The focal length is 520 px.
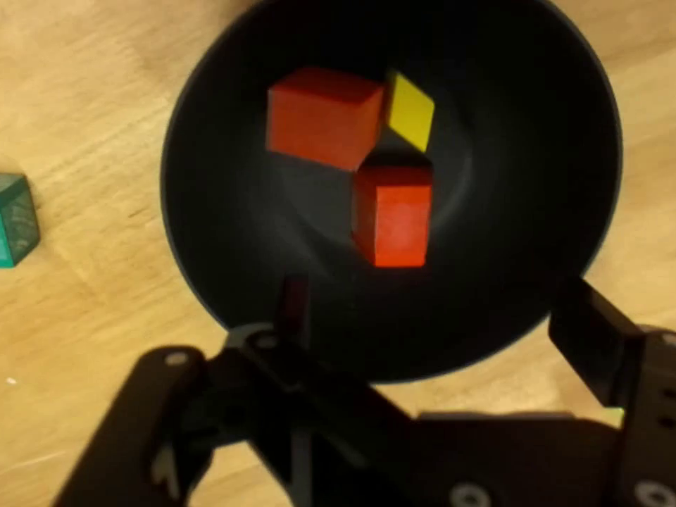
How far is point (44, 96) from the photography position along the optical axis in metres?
0.234

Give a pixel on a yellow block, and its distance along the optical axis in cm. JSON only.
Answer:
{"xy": [412, 114], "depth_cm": 22.0}

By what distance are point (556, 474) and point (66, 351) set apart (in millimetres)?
294

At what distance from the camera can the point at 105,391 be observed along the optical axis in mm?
319

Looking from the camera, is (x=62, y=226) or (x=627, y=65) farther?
(x=62, y=226)

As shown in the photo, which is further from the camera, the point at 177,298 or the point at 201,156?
the point at 177,298

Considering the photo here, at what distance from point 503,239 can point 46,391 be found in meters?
0.282

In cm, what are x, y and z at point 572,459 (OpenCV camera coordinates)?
(3.9, 3.4, 8.5)

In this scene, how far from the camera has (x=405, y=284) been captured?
0.270 meters

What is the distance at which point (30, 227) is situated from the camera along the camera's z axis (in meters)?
0.256

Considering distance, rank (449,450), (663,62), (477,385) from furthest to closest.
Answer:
1. (477,385)
2. (663,62)
3. (449,450)

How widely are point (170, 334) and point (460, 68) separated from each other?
0.690 ft

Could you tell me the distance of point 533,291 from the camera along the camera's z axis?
22.7 cm

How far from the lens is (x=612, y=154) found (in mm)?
188

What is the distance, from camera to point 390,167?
9.49 inches

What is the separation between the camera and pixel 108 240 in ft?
0.883

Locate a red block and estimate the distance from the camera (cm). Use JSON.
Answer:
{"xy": [322, 123], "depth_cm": 19.8}

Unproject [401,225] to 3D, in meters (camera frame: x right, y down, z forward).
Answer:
(0.028, -0.012, 0.229)

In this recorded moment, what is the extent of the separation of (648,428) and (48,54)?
0.253 metres
